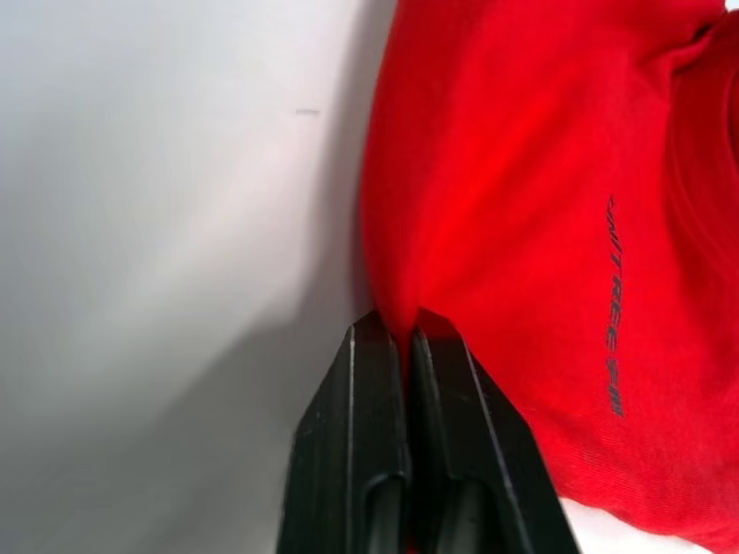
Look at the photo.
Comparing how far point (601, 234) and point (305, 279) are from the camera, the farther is point (601, 234).
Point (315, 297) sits 9.2 centimeters from the camera.
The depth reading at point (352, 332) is 7.8 centimeters.
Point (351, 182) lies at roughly 9.5 centimeters from the camera.
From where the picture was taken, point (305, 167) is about 9.2 centimeters away.
